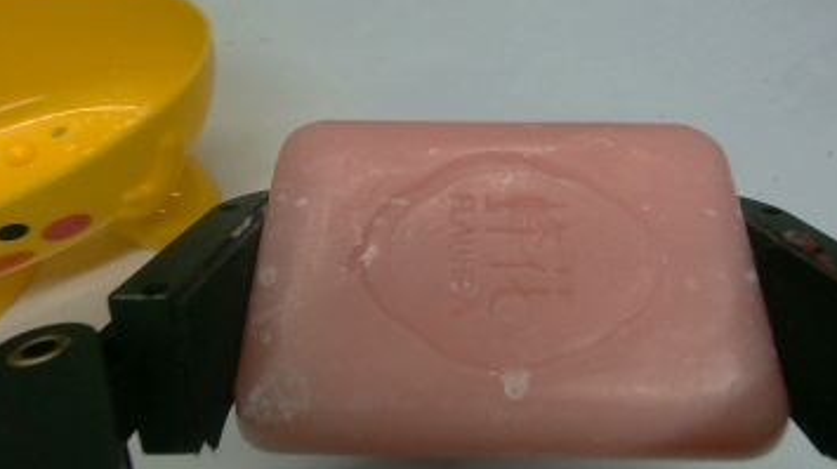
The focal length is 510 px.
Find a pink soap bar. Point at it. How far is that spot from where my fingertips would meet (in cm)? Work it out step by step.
Where the fingertips would meet: at (482, 222), depth ≈ 11.4 cm
Pink soap bar: at (510, 309), depth ≈ 7.0 cm
Forward = object depth − fingertip depth = 7.0 − 11.4 = -4.4 cm
Right of the fingertips ≈ 0.0 cm
Down from the fingertips ≈ 0.9 cm
Distance = √(forward² + right² + down²) = √((-4.4)² + 0.0² + 0.9²) = 4.5 cm
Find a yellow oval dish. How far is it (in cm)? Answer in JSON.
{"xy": [76, 57], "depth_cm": 14.6}
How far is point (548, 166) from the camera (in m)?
0.079
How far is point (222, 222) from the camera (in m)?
0.079
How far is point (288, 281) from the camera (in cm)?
7.3
